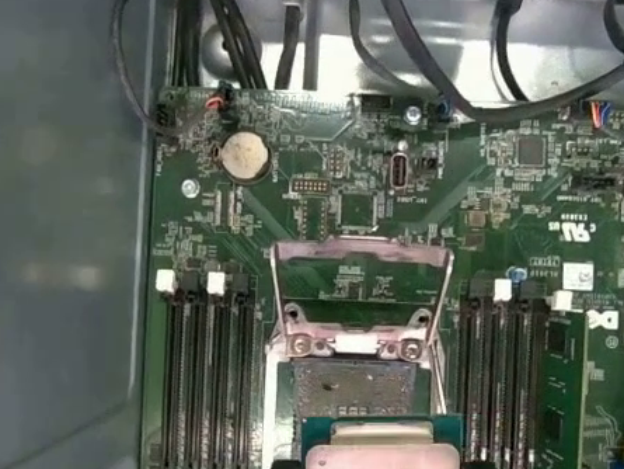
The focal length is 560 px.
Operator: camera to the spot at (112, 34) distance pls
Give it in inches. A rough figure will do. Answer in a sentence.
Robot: The range from the camera to the spot at (112, 34) is 8 in.
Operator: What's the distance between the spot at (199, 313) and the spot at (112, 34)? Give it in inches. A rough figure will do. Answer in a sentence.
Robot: Going straight from the spot at (199, 313) to the spot at (112, 34) covers 4 in.
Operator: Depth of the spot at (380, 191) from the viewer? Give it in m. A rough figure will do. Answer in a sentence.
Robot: From where the picture was taken, the spot at (380, 191) is about 0.24 m away.
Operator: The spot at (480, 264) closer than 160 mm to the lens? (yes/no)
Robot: no
